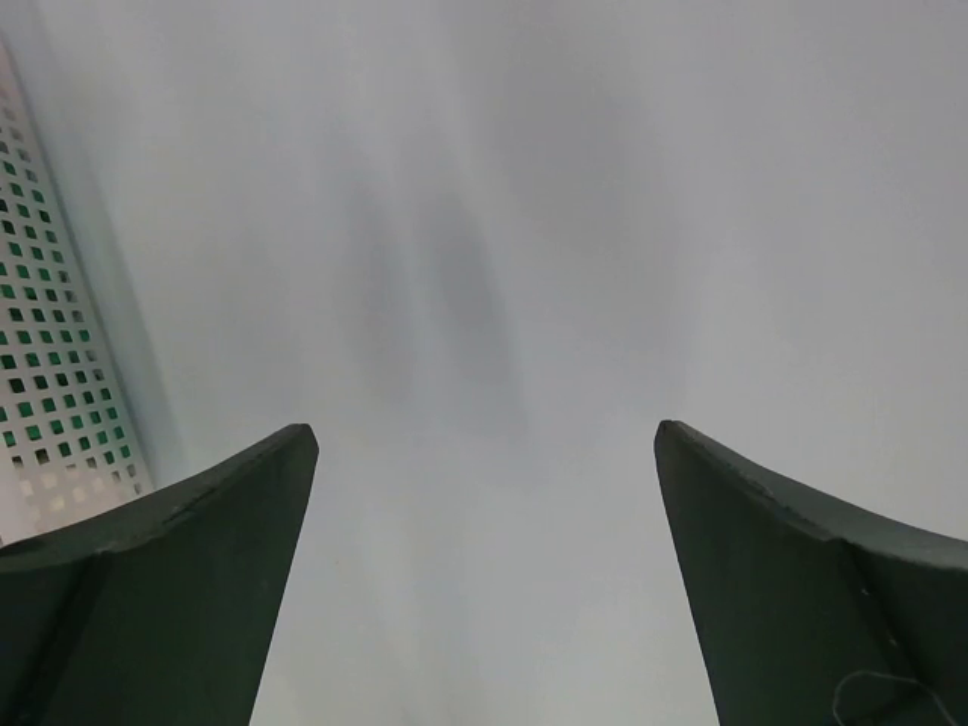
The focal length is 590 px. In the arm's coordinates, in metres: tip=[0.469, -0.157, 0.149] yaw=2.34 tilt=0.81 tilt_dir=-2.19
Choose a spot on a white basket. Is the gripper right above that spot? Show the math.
White basket: pixel (71, 465)
Where the gripper would land: (540, 380)
Offset right in the image ≈ -0.205 m
Offset up in the image ≈ -0.035 m
Image right, in the arm's axes = (cos(yaw), sin(yaw)) = (cos(2.34), sin(2.34)) = (-0.696, 0.718)
Image up, in the arm's axes = (-sin(yaw), cos(yaw)) = (-0.718, -0.696)
Move = offset right · image right + offset up · image up = -0.205 · (-0.696, 0.718) + (-0.035) · (-0.718, -0.696) = (0.168, -0.123) m
Target = tip + move = (0.469, -0.157) + (0.168, -0.123) = (0.637, -0.280) m
Distance to move = √(0.168² + (-0.123)²) = 0.208 m
Lined up (within 0.02 m)? 0.208 ≥ 0.02, so no
